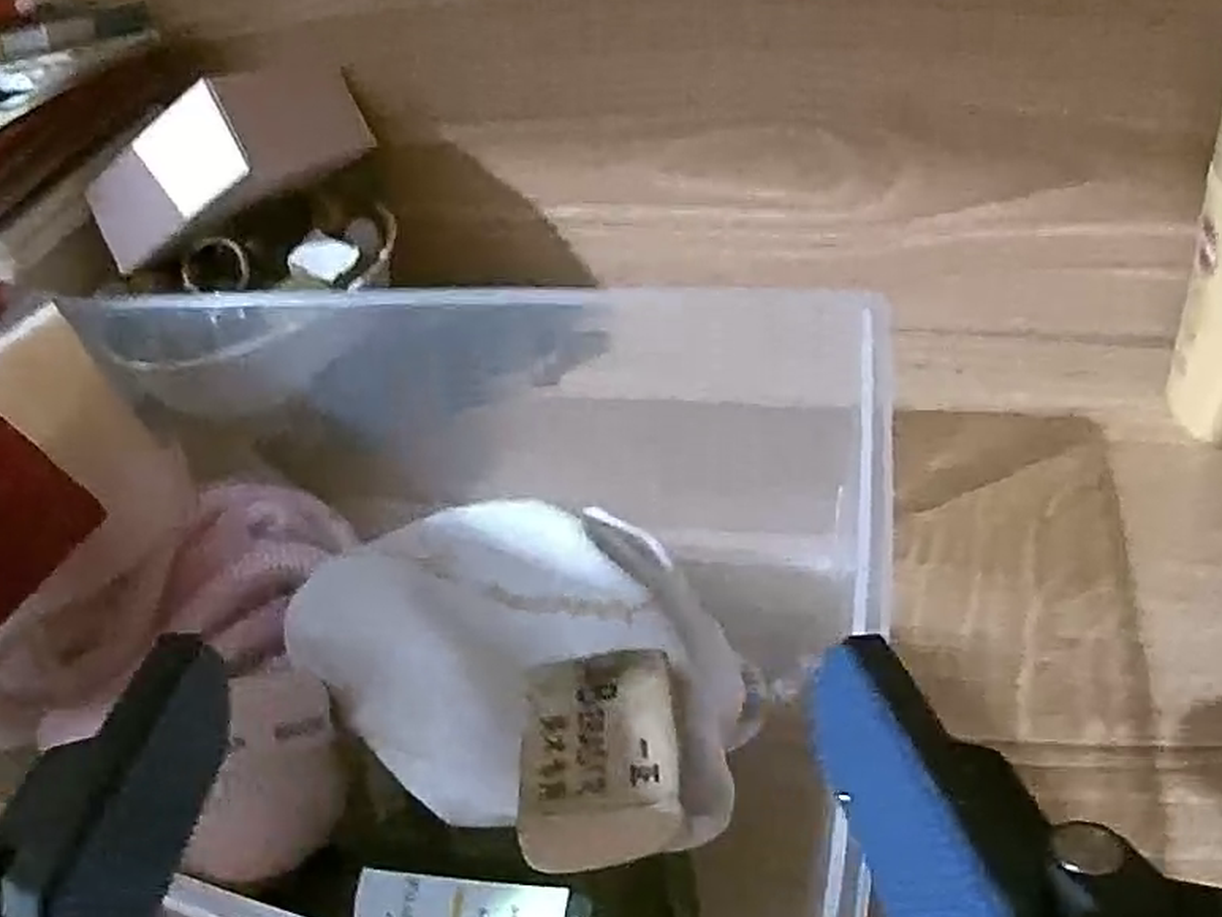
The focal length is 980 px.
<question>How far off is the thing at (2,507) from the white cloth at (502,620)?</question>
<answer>About 11.3 cm apart.</answer>
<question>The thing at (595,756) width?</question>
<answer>Somewhere near 2.3 cm.</answer>
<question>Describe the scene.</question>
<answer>A clear plastic bin holds soft white and pink items, along with a tan block that has dark printing on it. Two gripper fingers reach in from the lower edges, one showing a blue face. A pinkish box and other clutter sit behind the bin on the upper left.</answer>
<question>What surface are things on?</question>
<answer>They are on a light brown surface with a wood-grain pattern.</answer>
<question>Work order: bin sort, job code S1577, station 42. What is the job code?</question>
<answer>S1577</answer>
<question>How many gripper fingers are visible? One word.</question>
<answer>Two</answer>
